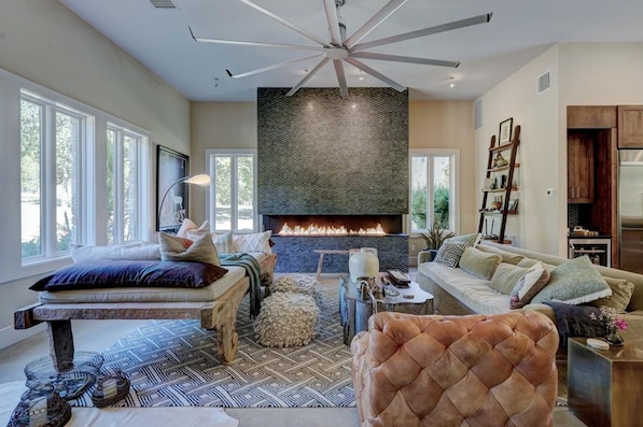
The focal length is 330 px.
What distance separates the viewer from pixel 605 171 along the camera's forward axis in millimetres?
4448

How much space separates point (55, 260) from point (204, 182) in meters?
1.89

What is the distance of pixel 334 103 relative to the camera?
6294 millimetres

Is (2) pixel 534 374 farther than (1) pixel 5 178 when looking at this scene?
No

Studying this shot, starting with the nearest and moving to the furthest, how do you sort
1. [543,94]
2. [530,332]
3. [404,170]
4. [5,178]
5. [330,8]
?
[530,332]
[330,8]
[5,178]
[543,94]
[404,170]

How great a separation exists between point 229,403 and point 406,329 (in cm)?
148

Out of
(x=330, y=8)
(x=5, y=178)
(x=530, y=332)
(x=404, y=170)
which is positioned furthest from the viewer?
(x=404, y=170)

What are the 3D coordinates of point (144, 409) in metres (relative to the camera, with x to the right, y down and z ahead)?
(-1.09, 1.21, 2.10)

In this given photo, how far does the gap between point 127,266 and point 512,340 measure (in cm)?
257

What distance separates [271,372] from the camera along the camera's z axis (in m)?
2.54

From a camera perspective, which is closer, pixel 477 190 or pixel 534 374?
pixel 534 374

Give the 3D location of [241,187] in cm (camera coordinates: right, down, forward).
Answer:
(-173, -57, 730)

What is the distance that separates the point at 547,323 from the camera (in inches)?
51.3

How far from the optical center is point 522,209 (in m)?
5.33

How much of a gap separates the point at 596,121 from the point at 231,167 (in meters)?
6.37

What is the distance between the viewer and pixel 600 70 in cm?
443

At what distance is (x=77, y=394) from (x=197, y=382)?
0.72m

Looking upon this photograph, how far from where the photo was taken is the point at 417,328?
129 cm

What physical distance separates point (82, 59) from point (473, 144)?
680cm

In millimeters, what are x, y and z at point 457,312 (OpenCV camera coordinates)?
(1334, 971, 3266)

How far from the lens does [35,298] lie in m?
3.42

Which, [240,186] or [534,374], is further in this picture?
[240,186]

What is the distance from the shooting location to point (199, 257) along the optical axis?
273 centimetres
